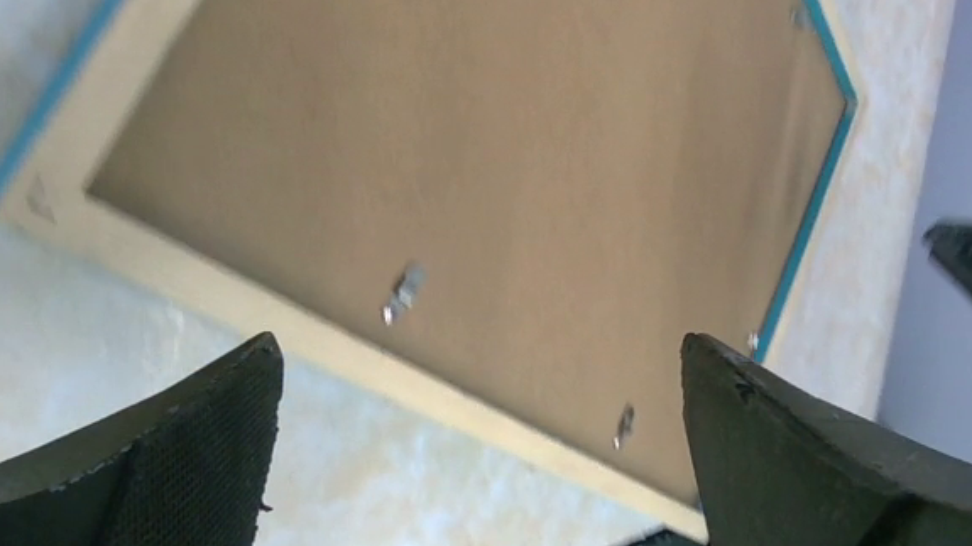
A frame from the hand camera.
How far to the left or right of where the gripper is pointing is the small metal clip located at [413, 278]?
26 millimeters to the left

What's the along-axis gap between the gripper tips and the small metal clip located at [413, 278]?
92 millimeters

